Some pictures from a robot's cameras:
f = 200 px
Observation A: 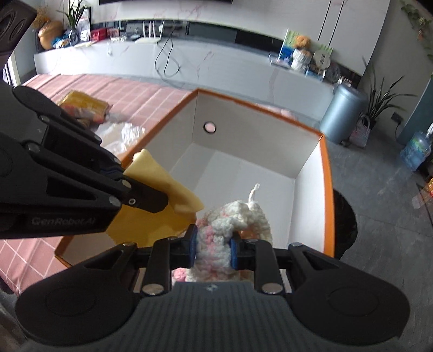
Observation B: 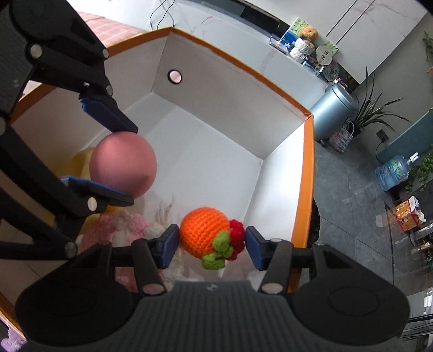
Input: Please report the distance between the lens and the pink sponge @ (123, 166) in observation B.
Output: 138 millimetres
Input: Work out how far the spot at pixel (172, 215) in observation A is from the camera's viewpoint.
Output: 169 millimetres
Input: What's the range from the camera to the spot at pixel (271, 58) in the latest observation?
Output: 1147 millimetres
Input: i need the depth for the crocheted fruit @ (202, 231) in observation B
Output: 124 millimetres
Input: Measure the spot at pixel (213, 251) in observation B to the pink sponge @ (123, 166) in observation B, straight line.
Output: 88 millimetres
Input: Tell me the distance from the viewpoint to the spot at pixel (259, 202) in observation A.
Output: 313 millimetres
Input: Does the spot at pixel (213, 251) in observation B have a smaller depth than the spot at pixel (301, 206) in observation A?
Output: yep
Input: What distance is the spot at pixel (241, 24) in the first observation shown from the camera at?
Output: 1207 millimetres
